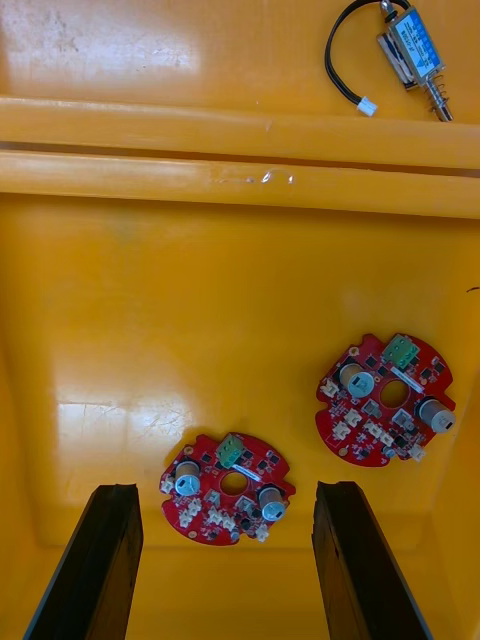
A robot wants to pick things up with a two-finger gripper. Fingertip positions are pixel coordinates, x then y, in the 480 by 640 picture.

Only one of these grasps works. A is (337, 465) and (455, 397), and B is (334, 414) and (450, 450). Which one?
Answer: A

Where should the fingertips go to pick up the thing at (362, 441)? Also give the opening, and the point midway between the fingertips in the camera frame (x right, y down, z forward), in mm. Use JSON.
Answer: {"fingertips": [[340, 461], [456, 387]], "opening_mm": 90, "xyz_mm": [110, 76, 258]}

